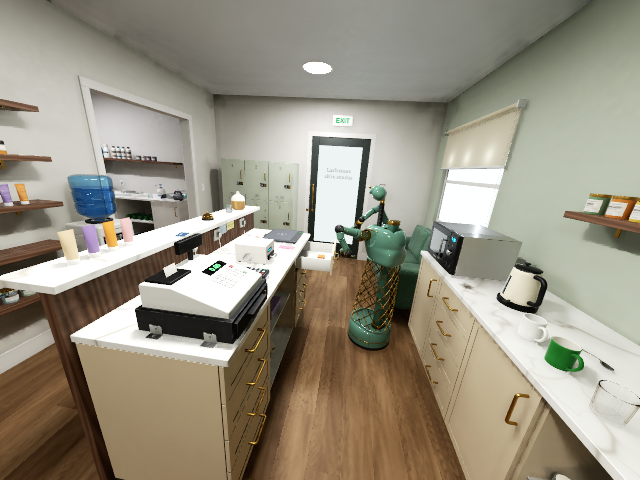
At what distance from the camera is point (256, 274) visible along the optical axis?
1.128 meters

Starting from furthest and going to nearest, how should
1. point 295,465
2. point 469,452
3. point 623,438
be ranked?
1. point 295,465
2. point 469,452
3. point 623,438

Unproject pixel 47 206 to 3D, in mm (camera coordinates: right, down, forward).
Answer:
(-1959, -241, 1658)

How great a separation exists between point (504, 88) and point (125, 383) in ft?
11.034

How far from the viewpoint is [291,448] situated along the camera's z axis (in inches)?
52.37

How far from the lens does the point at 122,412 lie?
0.942 m

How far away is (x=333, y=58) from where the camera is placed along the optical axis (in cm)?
229.9

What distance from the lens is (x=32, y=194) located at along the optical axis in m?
1.735

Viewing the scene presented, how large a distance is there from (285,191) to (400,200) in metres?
1.917

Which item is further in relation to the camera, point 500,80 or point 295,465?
point 500,80

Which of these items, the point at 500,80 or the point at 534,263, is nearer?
the point at 534,263

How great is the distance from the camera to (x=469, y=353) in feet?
4.061

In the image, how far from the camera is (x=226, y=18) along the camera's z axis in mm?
1779

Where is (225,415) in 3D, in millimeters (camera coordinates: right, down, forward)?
(-357, 664, 872)

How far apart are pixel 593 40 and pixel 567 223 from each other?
1070 millimetres

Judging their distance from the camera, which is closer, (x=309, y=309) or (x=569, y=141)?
(x=569, y=141)

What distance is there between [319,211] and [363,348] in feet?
8.392

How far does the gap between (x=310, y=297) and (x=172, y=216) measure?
9.019 ft

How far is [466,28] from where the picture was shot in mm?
1705

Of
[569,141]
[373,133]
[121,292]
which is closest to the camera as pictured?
[121,292]

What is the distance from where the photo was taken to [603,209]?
112.6 centimetres

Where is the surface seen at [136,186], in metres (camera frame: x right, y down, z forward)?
(-3.513, -1.024, 4.415)

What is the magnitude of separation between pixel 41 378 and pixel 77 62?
2488 millimetres
